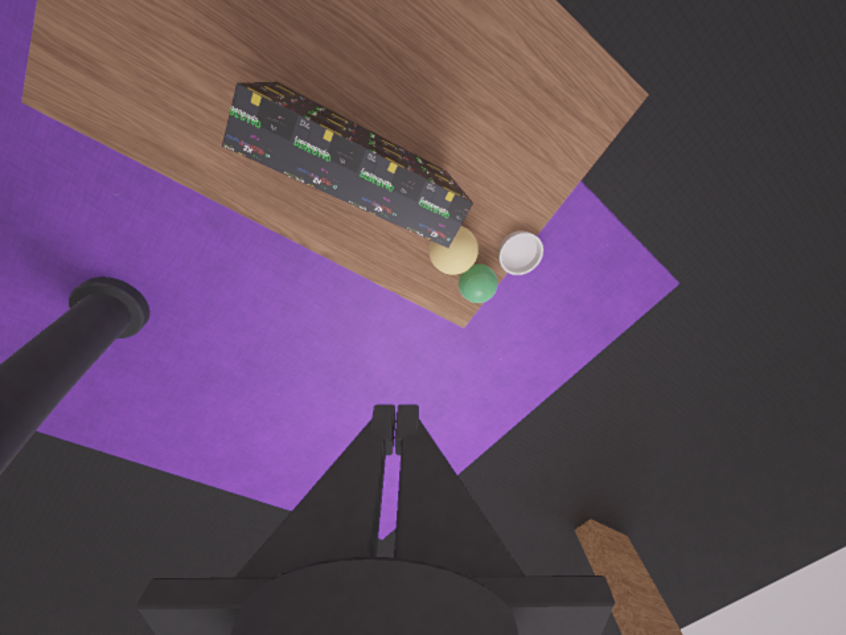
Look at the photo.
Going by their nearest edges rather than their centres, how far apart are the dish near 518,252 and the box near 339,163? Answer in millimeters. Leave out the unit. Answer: 120
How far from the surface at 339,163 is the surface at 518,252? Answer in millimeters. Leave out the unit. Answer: 321
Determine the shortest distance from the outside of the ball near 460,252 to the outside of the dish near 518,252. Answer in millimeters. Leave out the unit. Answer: 43
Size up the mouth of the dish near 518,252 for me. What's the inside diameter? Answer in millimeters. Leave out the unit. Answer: 59
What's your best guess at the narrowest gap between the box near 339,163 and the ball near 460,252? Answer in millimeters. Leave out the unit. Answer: 26
